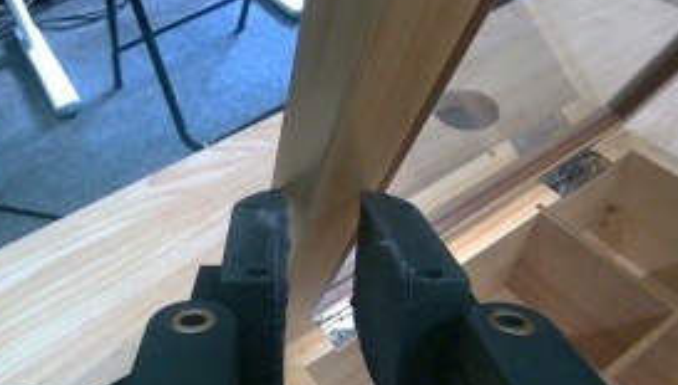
Q1. Tell me if the point at (358, 162) is farther away than the point at (440, 344).
A1. Yes.

Q2. Straight-line distance, the point at (440, 344) to the point at (31, 356), in cm? A rough figure will do. Reply in plain English.
A2. About 29 cm apart.

Q3. Is the point at (33, 177) more remote from the camera than the point at (411, 254)?
A3. Yes.

Q4. How far is the point at (388, 269) from where the picture was taken, in cm? A rough figure will do. Reply in plain English.
A4. Close to 8 cm.

Q5. For this image, determine the depth of the point at (120, 319). In cm, please. A rough figure will do. Reply in plain English.
A5. Looks like 30 cm.

Q6. i need the depth for the point at (31, 356)
In cm, please. A rough figure will do. Reply in plain English.
A6. Its depth is about 28 cm.

Q7. How far is the point at (33, 177) away from the point at (388, 269), in cm? A rough figure will do. Reply in plain English.
A7. It's about 134 cm.

